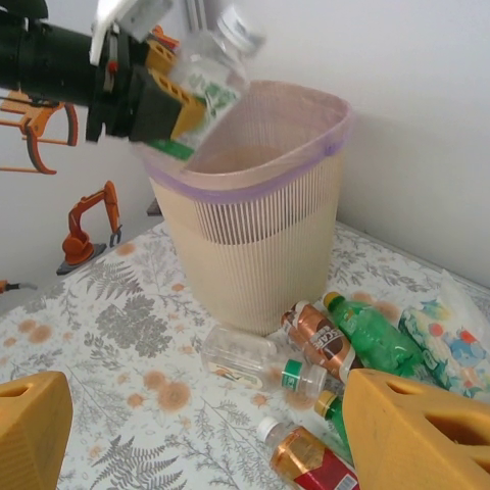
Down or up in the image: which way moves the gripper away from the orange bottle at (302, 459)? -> up
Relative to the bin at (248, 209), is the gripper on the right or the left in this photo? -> left
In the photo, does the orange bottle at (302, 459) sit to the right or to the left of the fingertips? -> right
